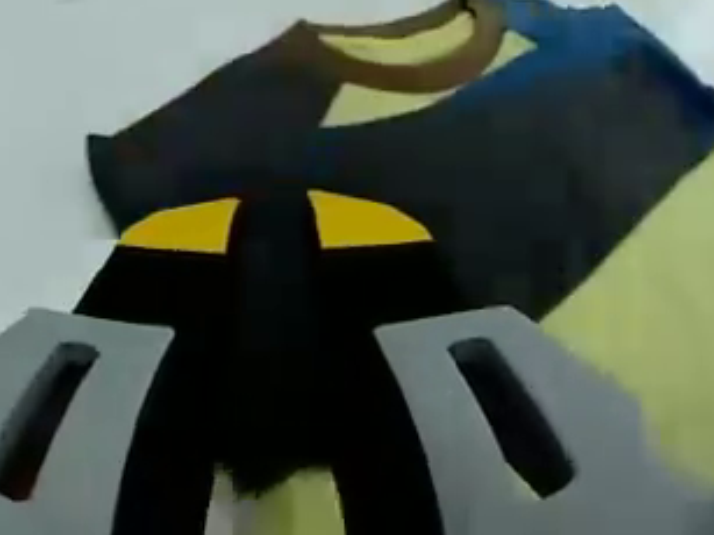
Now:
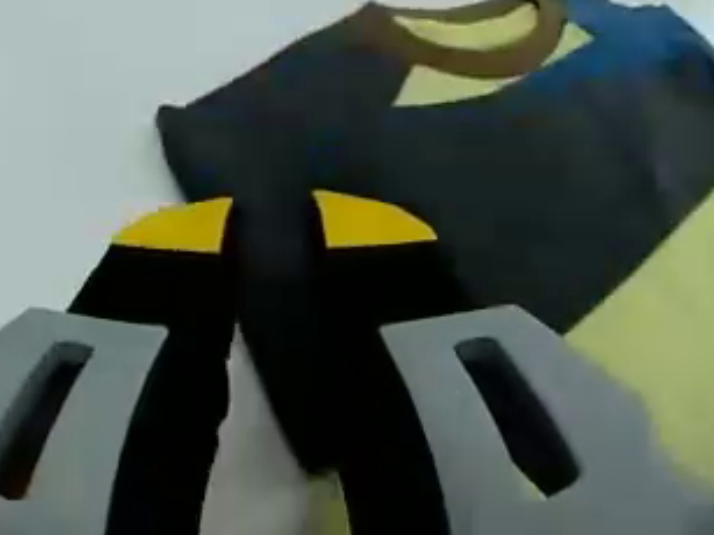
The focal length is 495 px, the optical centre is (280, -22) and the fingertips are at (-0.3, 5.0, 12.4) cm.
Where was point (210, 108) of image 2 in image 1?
[138, 136]
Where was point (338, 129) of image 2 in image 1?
[265, 152]
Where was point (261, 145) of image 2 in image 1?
[190, 170]
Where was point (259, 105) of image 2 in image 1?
[186, 132]
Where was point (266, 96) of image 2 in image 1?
[193, 123]
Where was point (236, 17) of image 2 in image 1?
[166, 43]
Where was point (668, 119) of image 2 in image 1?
[619, 121]
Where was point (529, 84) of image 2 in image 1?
[467, 95]
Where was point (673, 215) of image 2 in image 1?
[631, 214]
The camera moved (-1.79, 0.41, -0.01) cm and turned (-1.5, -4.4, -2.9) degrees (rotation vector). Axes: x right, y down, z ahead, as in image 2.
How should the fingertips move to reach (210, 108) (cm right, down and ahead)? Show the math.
Same point in image 1: (138, 136)
Lens distortion: too large to triangulate
Depth ≈ 20.5 cm
Right of the camera ≈ -3.0 cm
Down from the camera ≈ 5.5 cm
Offset = (right, down, depth) − fingertips = (-3.0, 5.5, 20.5) − (-0.3, 5.0, 12.4) = (-2.7, 0.5, 8.1) cm
Between the fingers? no
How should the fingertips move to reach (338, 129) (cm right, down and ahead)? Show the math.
Same point in image 1: (265, 152)
Lens distortion: small
Corrected for the turn = (265, 152) rotated by (1.5, 4.4, 2.9) degrees = (295, 138)
Parallax in x = 295 − 338 = -43 px
Pixels from centre = 295 − 280 = 15 px
Depth = (focal length × move right − pixels from centre × move ahead) / parallax = (495 × (-1.79) − 15 × (-0.01)) / (-43) = (-886.05 − (-0.15)) / (-43) = -885.9 / (-43) = 20.6 cm
Right of the camera ≈ 2.5 cm
Down from the camera ≈ 6.5 cm
Offset = (right, down, depth) − fingertips = (2.5, 6.5, 20.6) − (-0.3, 5.0, 12.4) = (2.8, 1.5, 8.2) cm
Between the fingers? no
